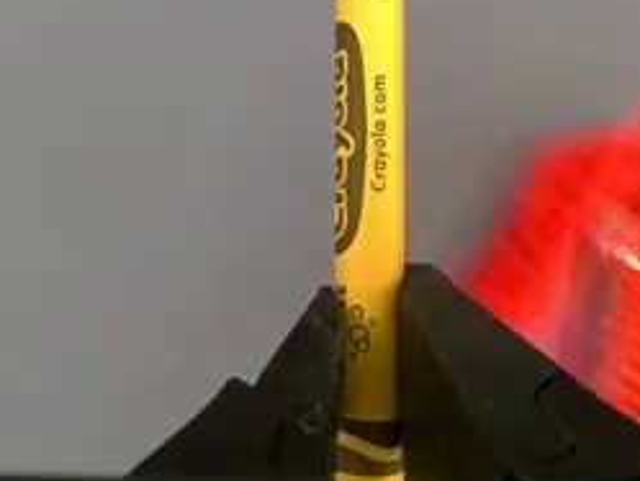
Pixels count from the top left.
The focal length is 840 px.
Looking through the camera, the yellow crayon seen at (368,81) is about 9.6 cm away.
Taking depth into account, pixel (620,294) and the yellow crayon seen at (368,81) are 23.0 cm apart.
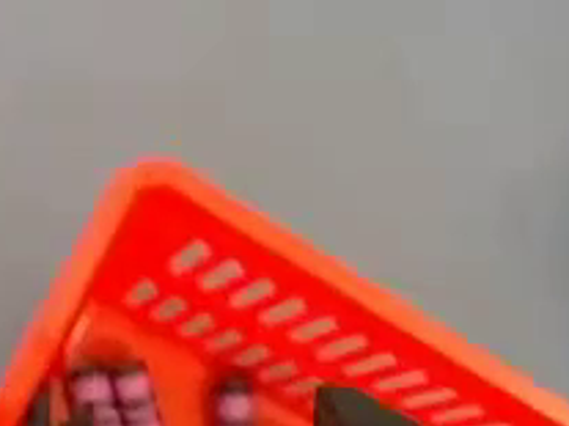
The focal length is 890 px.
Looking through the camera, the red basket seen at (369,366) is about 17.8 cm away.
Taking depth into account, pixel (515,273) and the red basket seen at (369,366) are 8.6 cm apart.
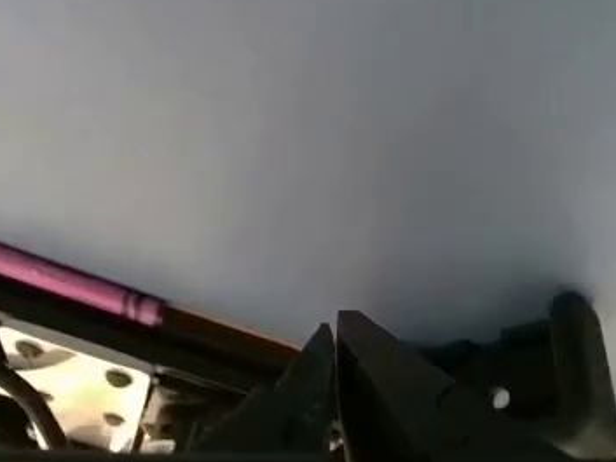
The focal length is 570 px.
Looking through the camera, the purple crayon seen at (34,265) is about 16.8 cm away.
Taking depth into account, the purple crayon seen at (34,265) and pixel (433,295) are 11.8 cm apart.
